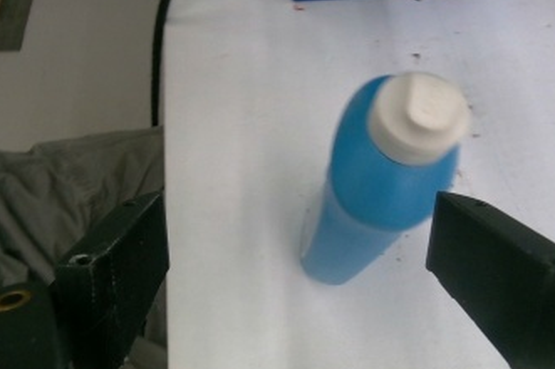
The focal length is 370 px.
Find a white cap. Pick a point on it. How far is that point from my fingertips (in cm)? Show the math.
Where the fingertips would meet: at (293, 213), depth ≈ 11.2 cm
White cap: at (420, 114), depth ≈ 12.3 cm
Ahead = object depth − fingertip depth = 12.3 − 11.2 = 1.1 cm
Right of the fingertips ≈ 4.4 cm
Down from the fingertips ≈ -3.3 cm
Straight-line distance = √(ahead² + right² + down²) = √(1.1² + 4.4² + (-3.3)²) = 5.6 cm
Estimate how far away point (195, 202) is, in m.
0.315
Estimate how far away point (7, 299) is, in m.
0.062
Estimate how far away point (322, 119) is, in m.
0.344
